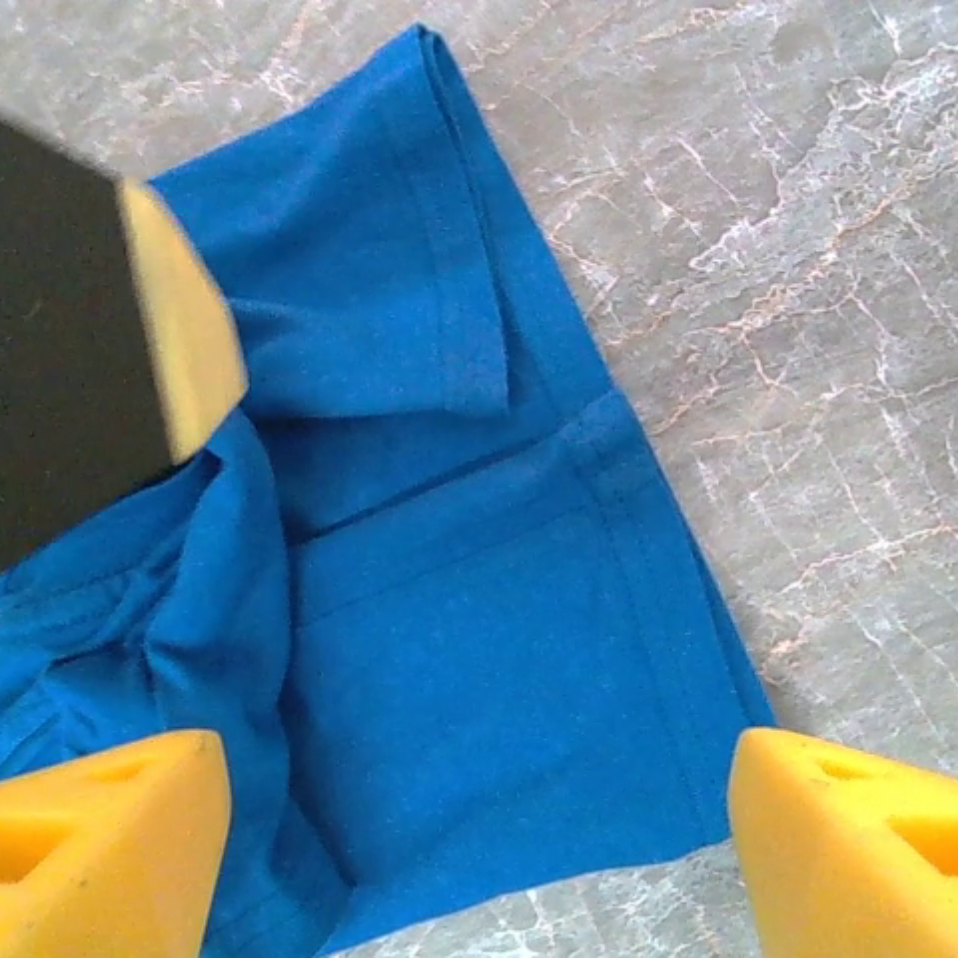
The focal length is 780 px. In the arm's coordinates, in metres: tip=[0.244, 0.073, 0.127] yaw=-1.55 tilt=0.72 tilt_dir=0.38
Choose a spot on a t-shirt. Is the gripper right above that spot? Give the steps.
T-shirt: at (468, 639)
Spot straight below the gripper: (606, 700)
Offset right in the image ≈ -0.037 m
Offset up in the image ≈ 0.016 m
Image right, in the arm's axes = (cos(yaw), sin(yaw)) = (cos(-1.55), sin(-1.55)) = (0.021, -1.000)
Image up, in the arm's axes = (-sin(yaw), cos(yaw)) = (1.000, 0.021)
Move = offset right * image right + offset up * image up = -0.037 * (0.021, -1.000) + 0.016 * (1.000, 0.021) = (0.015, 0.037) m
New position = tip + move = (0.244, 0.073) + (0.015, 0.037) = (0.259, 0.110) m
Distance to move = sqrt(0.015^2 + 0.037^2) = 0.040 m
Lined up (within 0.02 m)? 0.040 >= 0.02, so no
